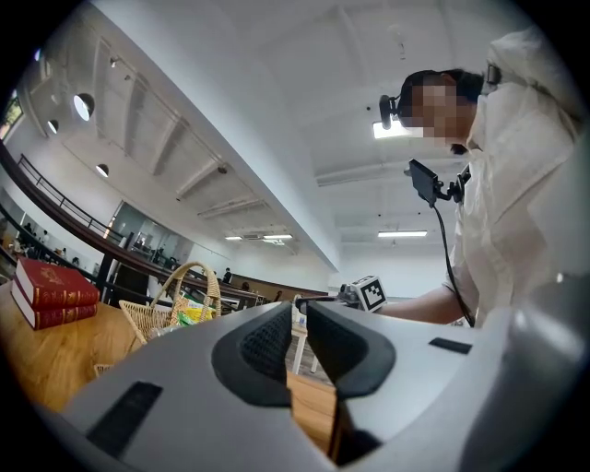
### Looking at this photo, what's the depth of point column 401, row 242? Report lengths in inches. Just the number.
151.8

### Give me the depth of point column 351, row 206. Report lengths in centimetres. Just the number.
349.0

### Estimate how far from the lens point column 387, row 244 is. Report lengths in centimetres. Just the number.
412.7

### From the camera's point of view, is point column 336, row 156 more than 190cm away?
Yep

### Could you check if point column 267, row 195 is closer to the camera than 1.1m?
Nope

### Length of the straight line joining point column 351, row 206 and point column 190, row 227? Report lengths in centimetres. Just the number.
640.4

